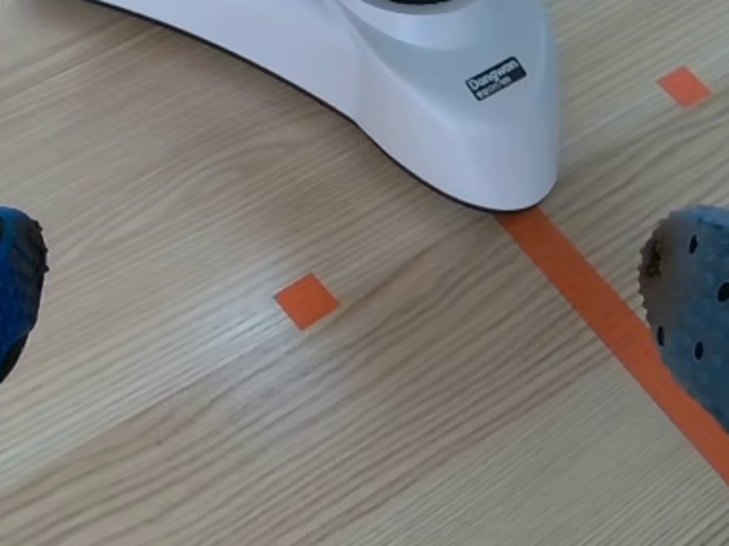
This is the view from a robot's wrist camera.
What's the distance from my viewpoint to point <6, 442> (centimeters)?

It's about 27.2 cm away.

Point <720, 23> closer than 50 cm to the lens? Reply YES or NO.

YES

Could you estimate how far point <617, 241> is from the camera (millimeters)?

About 332 mm from the camera.

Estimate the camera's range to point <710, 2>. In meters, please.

Point <710, 2> sits about 0.401 m away.

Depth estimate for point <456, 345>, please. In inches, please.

Roughly 12.0 in.

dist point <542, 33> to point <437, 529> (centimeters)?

roughly 19.7 cm

